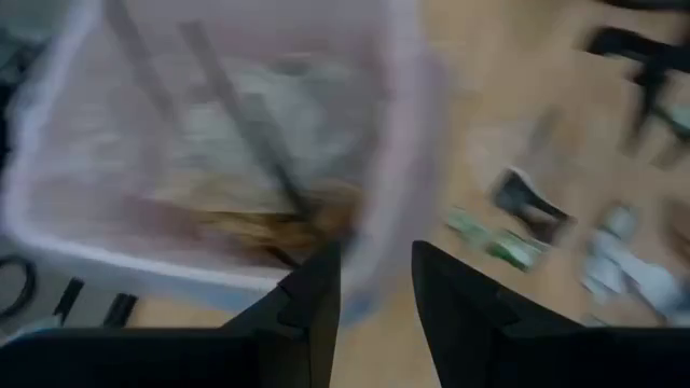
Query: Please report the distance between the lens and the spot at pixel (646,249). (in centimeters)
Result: 37.2 centimeters
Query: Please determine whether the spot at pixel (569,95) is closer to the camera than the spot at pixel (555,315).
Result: No
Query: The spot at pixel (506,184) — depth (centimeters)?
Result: 41.8 centimeters
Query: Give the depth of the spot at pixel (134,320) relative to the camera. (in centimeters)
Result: 47.5 centimeters
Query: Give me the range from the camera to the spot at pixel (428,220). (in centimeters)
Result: 42.8 centimeters
